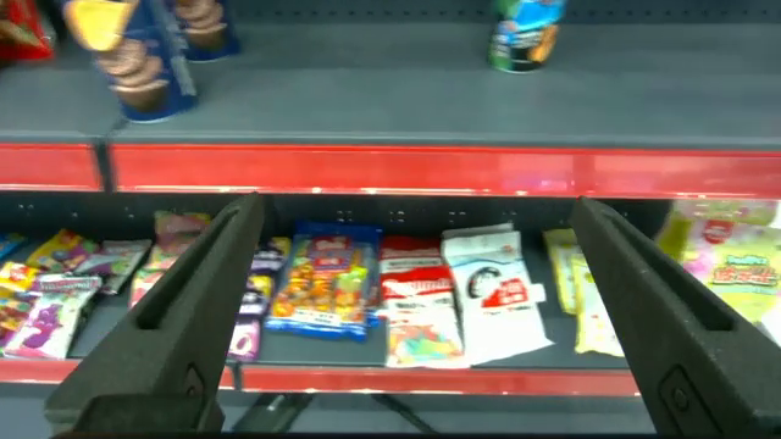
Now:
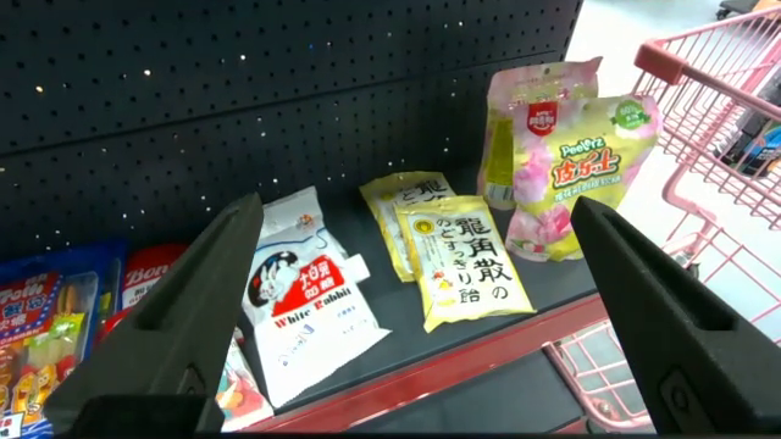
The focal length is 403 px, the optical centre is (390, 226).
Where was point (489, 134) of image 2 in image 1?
[667, 226]
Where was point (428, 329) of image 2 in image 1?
[579, 351]
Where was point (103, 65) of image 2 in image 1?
hidden
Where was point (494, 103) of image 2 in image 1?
[679, 206]
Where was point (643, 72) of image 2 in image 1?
out of view
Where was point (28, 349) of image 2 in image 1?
[339, 280]
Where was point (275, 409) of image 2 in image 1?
[471, 364]
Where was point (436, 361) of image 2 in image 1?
[580, 374]
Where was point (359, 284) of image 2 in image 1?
[538, 305]
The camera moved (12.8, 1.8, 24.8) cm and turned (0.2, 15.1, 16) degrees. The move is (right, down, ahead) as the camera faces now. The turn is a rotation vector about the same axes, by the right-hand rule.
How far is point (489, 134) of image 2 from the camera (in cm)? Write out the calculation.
Match in image 1: (667, 226)
Lens distortion: small
Corrected for the turn = (667, 226) rotated by (-0.2, -15.1, -16) degrees = (524, 174)
Parallax in y = 174 − 134 = 40 px
Pixels from centre = 174 − 226 = -52 px
Depth = (focal length × move down − pixels from centre × move ahead) ÷ parallax = (403 × 1.8 − (-52) × 24.8) ÷ 40 = (725.4 − (-1289.6)) ÷ 40 = 2015 ÷ 40 = 50.4 cm
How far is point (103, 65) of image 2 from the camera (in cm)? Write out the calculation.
Match in image 1: hidden, so can't triangulate
Estimated depth ≈ 39.4 cm
